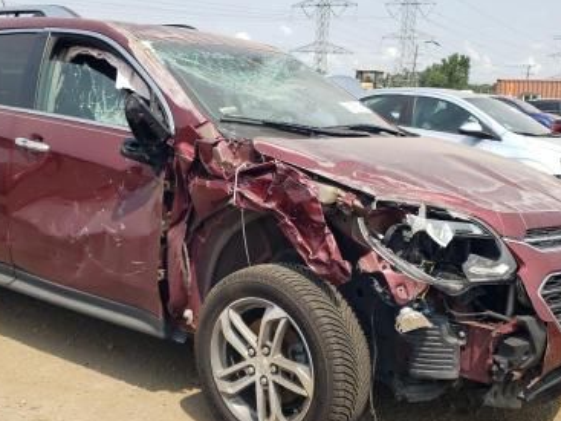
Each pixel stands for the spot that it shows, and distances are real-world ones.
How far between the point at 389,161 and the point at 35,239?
6.37 ft

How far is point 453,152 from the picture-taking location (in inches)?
163

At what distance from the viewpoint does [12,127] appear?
4400mm

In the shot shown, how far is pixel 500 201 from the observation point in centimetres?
340

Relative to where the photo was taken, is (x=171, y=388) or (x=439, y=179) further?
(x=171, y=388)

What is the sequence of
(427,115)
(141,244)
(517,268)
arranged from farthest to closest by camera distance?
(427,115), (141,244), (517,268)

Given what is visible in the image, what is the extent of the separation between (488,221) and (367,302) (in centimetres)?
61

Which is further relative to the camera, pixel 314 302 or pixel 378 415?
pixel 378 415

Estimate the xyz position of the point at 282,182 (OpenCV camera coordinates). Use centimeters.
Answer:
(1, -11, 333)

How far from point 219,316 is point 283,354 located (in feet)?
1.08

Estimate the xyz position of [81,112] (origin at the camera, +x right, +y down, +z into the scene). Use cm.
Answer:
(-103, -51, 418)

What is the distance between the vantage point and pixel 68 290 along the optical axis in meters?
4.17

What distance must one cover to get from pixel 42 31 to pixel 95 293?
154cm

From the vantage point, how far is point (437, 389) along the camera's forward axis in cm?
331

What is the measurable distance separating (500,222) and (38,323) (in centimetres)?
310

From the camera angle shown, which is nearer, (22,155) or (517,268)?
(517,268)

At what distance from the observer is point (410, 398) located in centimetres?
332

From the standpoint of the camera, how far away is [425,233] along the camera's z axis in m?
3.25

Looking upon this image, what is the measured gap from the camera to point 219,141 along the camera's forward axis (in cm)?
360

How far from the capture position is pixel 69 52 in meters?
4.37

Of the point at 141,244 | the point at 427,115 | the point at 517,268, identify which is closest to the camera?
the point at 517,268

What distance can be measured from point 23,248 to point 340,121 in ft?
6.14

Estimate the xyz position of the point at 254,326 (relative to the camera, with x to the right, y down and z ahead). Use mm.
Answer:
(-114, 510, 3504)
